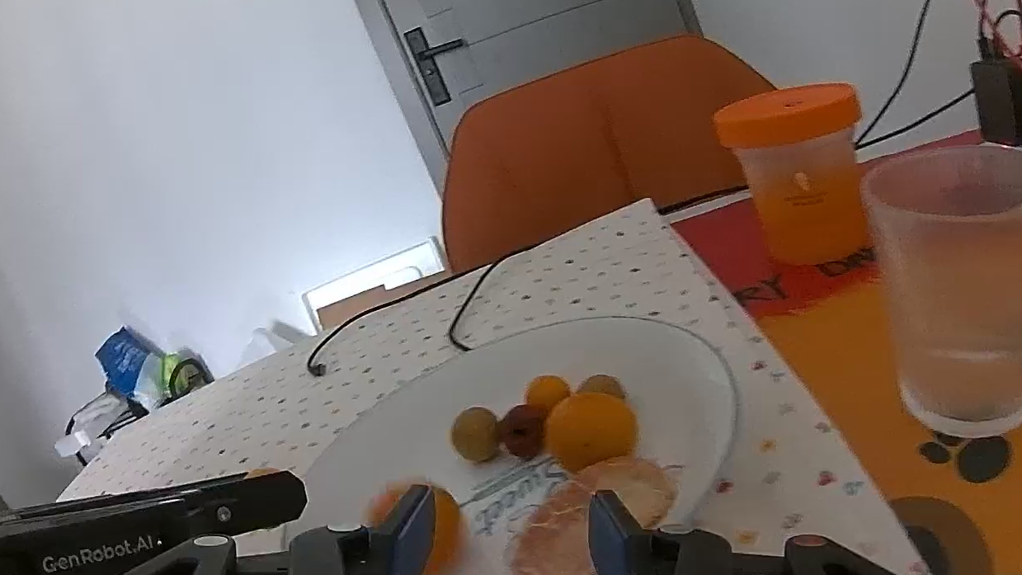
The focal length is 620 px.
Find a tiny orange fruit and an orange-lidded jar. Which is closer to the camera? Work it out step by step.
Tiny orange fruit: at (590, 428), depth ≈ 25.1 cm
Orange-lidded jar: at (791, 138), depth ≈ 32.9 cm
Comparison: 25.1 < 32.9
Closer to the camera: tiny orange fruit
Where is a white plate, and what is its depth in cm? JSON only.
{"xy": [677, 379], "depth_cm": 26.7}
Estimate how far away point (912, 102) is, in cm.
77.3
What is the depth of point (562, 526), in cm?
22.0
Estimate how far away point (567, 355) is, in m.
0.33
